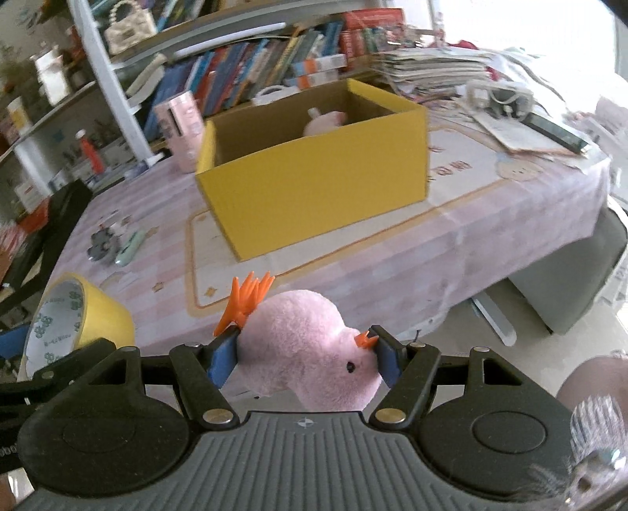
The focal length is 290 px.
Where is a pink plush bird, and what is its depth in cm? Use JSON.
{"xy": [295, 343], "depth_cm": 11.1}
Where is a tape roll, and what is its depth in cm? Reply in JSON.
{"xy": [75, 313], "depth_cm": 15.6}
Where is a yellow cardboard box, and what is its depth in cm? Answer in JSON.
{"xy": [275, 187], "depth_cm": 27.8}
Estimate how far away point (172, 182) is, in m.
0.556
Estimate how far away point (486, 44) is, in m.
0.922
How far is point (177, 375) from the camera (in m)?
0.072
